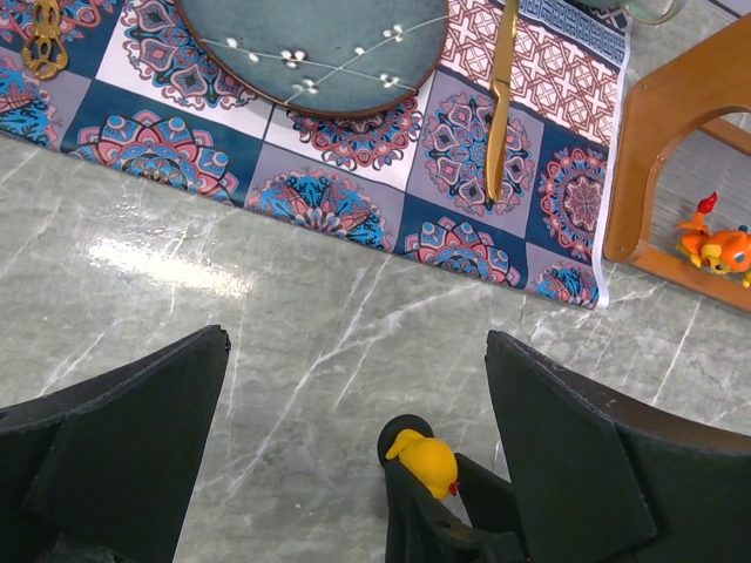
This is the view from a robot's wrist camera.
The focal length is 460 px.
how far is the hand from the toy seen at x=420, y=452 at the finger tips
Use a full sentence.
From the end effector fingertips to the toy seen at x=420, y=452 it is 181 mm.
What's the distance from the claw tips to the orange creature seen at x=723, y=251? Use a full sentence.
From the fingertips, the distance to the orange creature seen at x=723, y=251 comes to 382 mm.
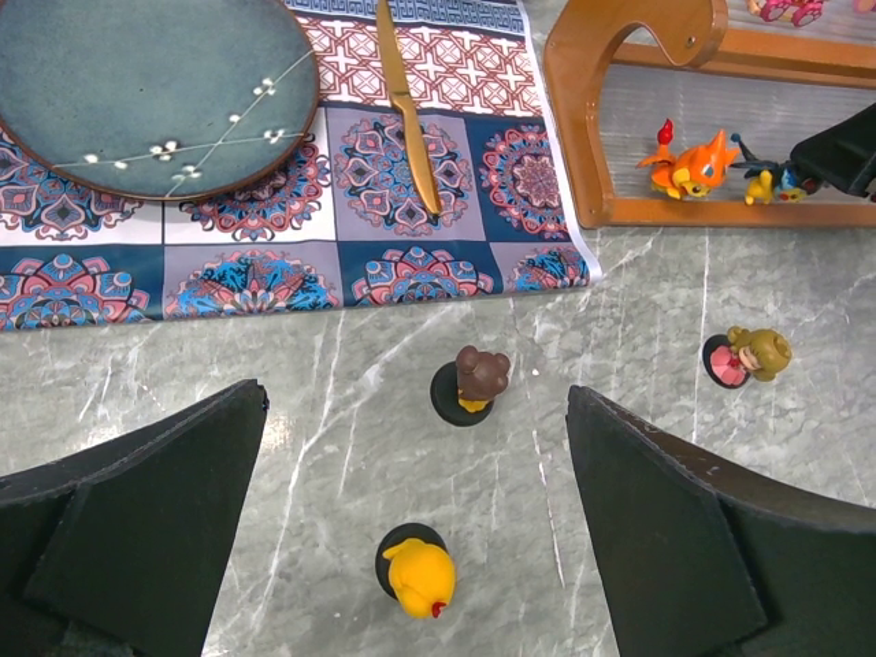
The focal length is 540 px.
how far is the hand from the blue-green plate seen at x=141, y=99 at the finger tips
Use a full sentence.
From the end effector fingertips to the blue-green plate seen at x=141, y=99 it is 352 mm.
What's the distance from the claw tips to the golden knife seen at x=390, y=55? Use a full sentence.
From the fingertips, the distance to the golden knife seen at x=390, y=55 comes to 391 mm.
